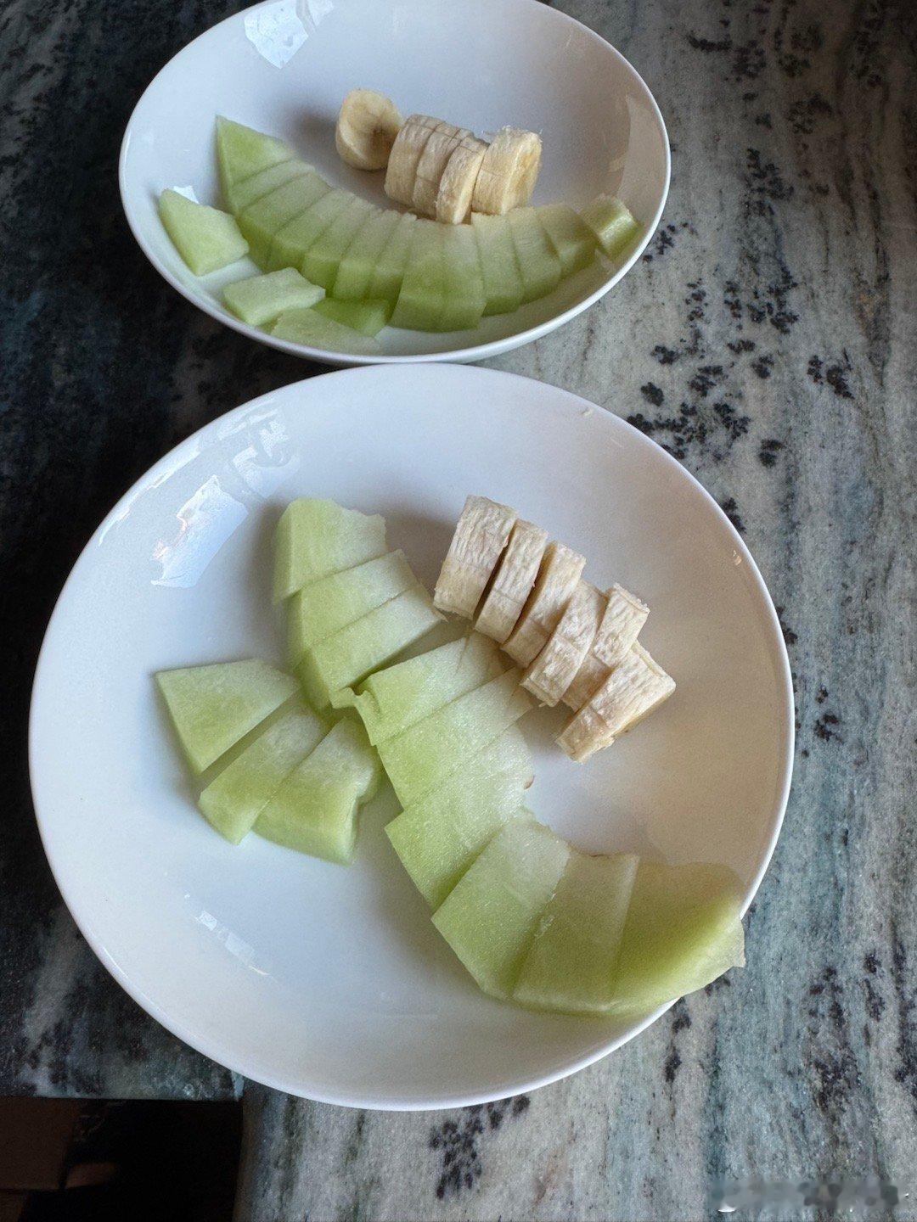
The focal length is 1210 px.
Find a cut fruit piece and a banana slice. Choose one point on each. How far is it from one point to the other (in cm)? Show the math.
Cut fruit piece: at (461, 815), depth ≈ 30.6 cm
Banana slice: at (608, 644), depth ≈ 31.8 cm
Difference across the image ≈ 5.8 cm
Depth difference = 31.8 - 30.6 = 1.2 cm
Straight-line distance = √(difference across the image² + depth difference²) = √(5.8² + 1.2²) = 5.9 cm
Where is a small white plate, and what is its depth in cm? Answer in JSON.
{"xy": [367, 922], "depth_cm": 30.3}
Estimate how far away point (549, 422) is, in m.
0.358
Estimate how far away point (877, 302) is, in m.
0.434
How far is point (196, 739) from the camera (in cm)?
31.4
